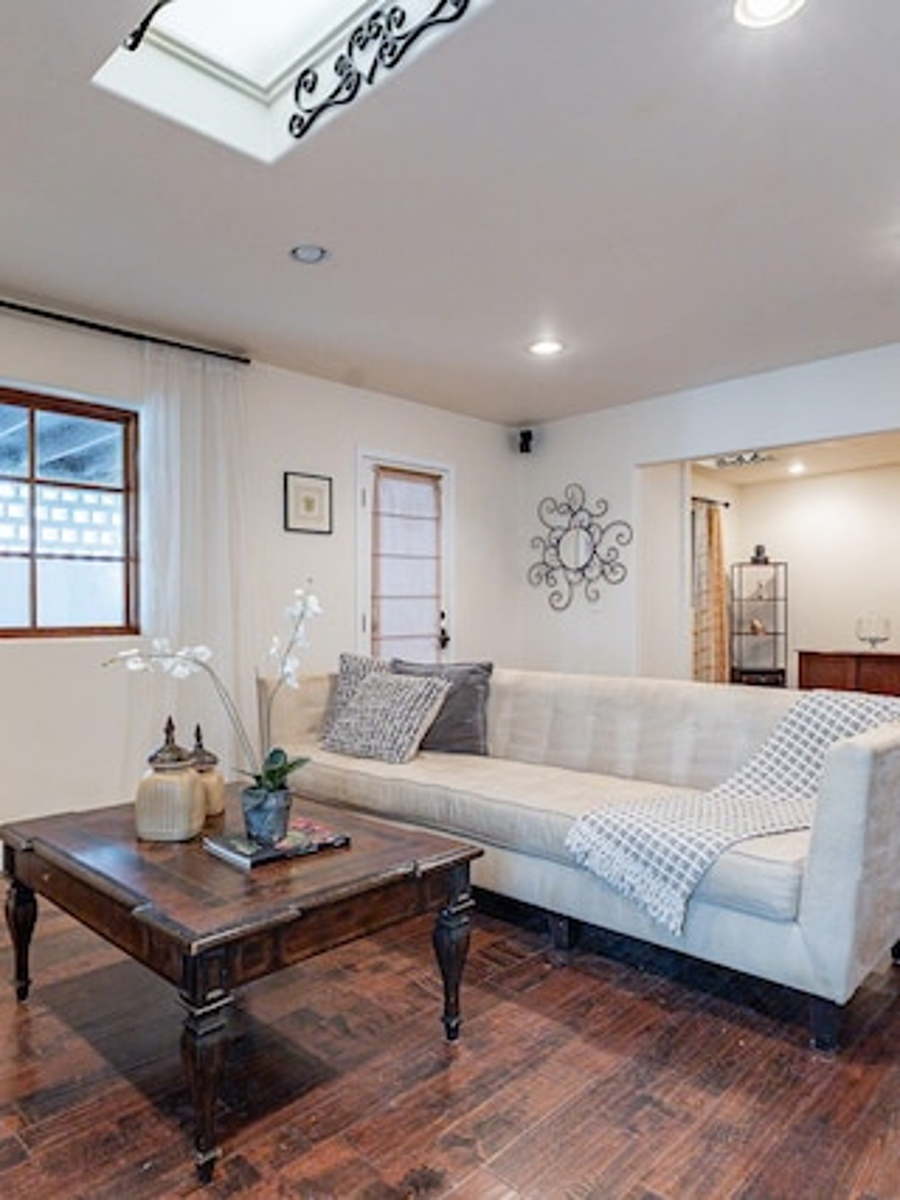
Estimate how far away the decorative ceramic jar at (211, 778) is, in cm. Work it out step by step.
Edges: (198, 723), (217, 819)
Physical size ≈ 27.6 cm
Size in the image = sqrt((217 - 198)^2 + (819 - 723)^2) = 98 px
Focal length ≈ 810 px
Depth = focal length * physical size / size in the image = 810 * 27.6 / 98 = 228.1 cm
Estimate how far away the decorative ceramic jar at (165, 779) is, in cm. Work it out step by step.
Edges: (170, 715), (169, 843)
Physical size ≈ 34.1 cm
Size in the image = sqrt((170 - 169)^2 + (843 - 715)^2) = 128 px
Depth = focal length * physical size / size in the image = 810 * 34.1 / 128 = 215.8 cm
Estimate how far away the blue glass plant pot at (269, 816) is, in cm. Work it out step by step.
Edges: (266, 787), (266, 847)
Physical size ≈ 15.1 cm
Size in the image = 847 - 787 = 60 px
Depth = focal length * physical size / size in the image = 810 * 15.1 / 60 = 203.8 cm
